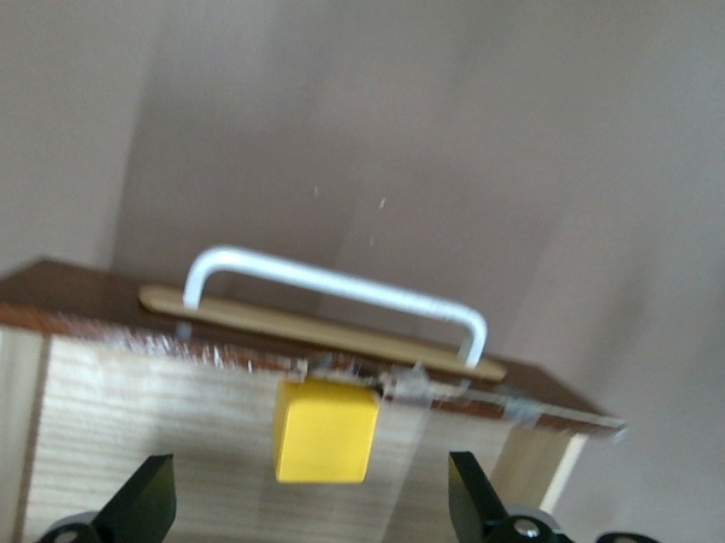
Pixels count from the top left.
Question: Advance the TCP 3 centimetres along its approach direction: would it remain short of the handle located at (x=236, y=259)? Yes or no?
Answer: Yes

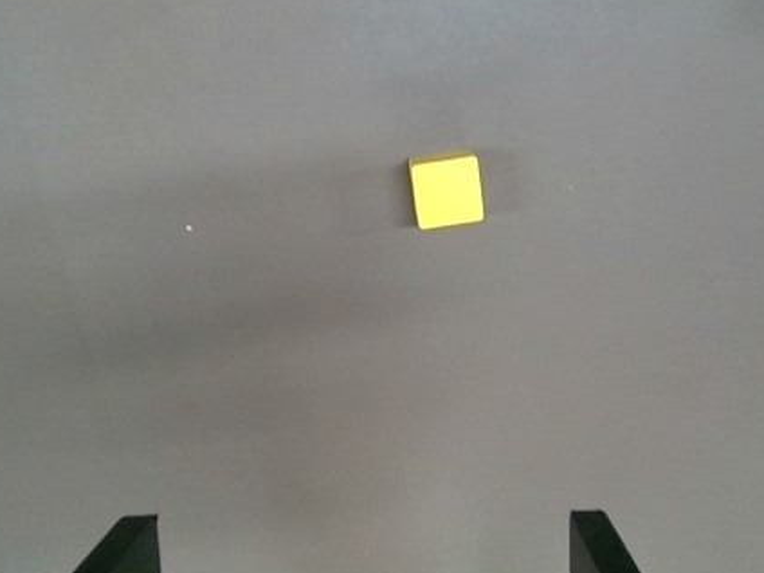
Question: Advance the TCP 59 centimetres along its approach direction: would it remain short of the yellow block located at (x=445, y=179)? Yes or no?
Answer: No

